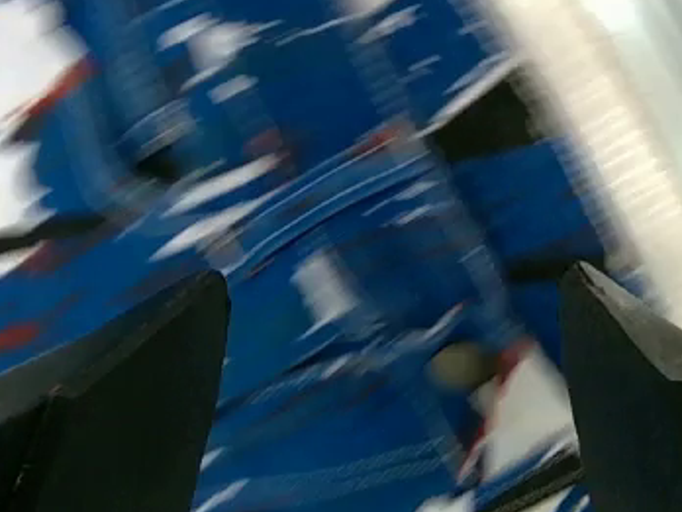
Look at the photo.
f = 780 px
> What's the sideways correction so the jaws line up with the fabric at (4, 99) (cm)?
Left by 13 cm.
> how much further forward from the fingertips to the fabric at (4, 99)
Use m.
About 0.11 m.
